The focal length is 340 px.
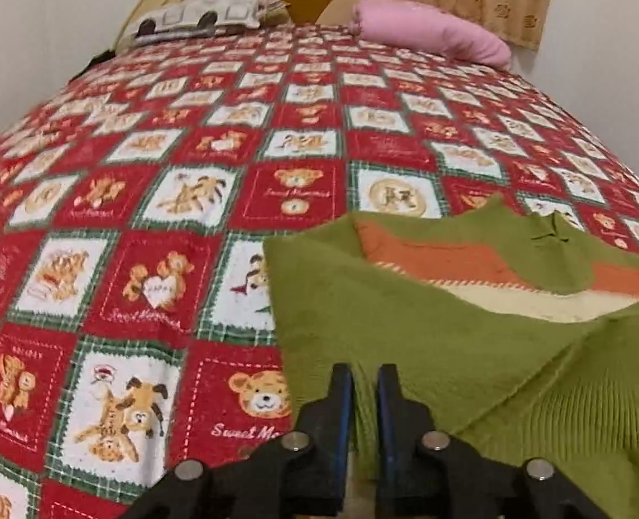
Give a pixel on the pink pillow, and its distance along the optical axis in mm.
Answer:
(423, 31), 871 mm

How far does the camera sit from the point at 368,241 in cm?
21.7

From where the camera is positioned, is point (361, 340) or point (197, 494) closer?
point (197, 494)

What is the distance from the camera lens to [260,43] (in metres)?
0.83

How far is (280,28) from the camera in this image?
1105mm

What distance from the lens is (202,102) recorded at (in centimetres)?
46.0

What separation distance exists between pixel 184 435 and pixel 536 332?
0.21 m

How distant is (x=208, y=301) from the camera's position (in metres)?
0.20

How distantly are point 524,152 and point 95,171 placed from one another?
0.56 meters

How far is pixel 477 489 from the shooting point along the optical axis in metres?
0.05

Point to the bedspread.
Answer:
(144, 253)

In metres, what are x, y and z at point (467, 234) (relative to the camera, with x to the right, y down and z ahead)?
(0.114, -0.021, 0.246)

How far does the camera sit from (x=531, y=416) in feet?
0.45

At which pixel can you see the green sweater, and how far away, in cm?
[507,354], 16.0 cm

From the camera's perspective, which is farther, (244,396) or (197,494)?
(244,396)

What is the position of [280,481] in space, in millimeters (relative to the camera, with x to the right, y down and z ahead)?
(-9, 47, 61)

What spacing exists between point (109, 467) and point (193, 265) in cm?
14.2

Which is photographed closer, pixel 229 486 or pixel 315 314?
pixel 229 486

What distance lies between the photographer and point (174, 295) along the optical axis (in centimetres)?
20.5

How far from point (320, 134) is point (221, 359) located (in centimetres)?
28.0
